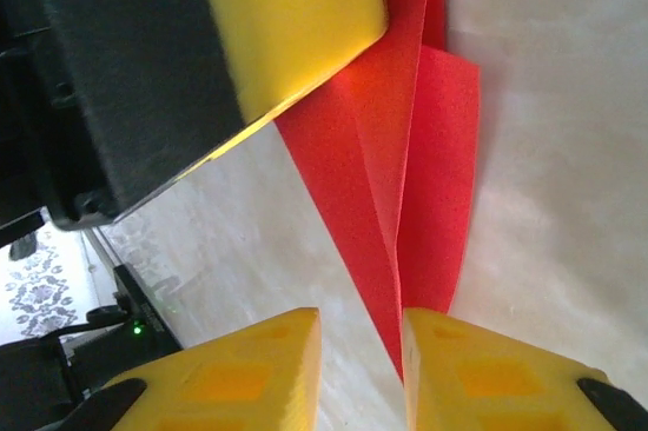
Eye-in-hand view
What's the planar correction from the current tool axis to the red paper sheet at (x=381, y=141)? To line the gripper up with the red paper sheet at (x=381, y=141) in its own frame, it should move 0.5 centimetres right and 2.2 centimetres up.
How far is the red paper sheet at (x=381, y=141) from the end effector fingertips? About 4.9 centimetres from the red paper sheet at (x=381, y=141).
